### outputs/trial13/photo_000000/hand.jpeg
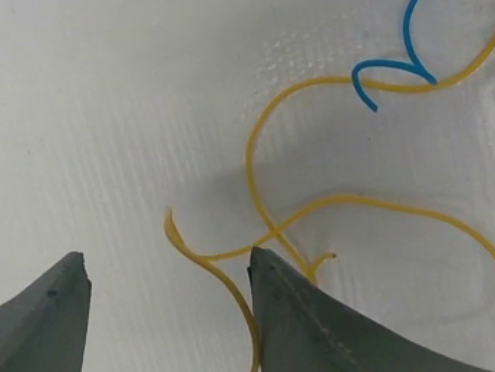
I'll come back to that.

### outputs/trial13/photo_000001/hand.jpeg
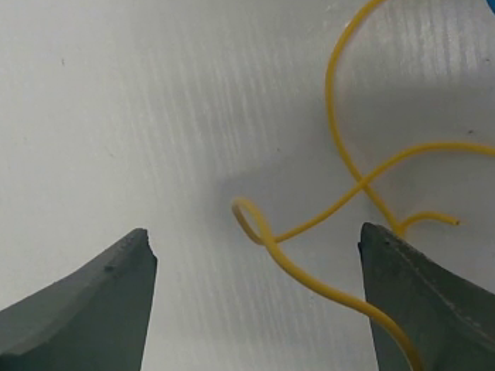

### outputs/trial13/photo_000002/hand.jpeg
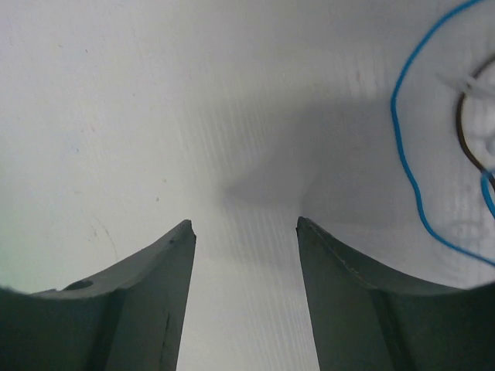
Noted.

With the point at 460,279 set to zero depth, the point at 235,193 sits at 39 millimeters.
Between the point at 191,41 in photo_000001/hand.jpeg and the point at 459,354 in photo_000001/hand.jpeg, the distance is 121 millimeters.
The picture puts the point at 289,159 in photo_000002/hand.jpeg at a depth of 147 millimeters.
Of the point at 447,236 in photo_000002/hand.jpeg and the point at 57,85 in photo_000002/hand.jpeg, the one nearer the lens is the point at 447,236 in photo_000002/hand.jpeg.
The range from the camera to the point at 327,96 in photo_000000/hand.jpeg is 189 millimeters.
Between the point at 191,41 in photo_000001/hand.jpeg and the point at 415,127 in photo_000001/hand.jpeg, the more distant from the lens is the point at 191,41 in photo_000001/hand.jpeg.
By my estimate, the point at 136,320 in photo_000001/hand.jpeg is 129 millimeters from the camera.
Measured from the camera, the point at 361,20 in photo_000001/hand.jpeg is 144 millimeters away.
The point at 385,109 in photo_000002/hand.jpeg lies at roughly 121 millimeters from the camera.
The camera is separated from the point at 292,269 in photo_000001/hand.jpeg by 172 millimeters.
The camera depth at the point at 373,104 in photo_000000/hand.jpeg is 175 millimeters.
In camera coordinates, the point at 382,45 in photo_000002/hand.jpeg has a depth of 114 millimeters.
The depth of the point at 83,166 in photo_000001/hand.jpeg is 198 millimeters.
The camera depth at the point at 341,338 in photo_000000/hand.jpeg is 90 millimeters.
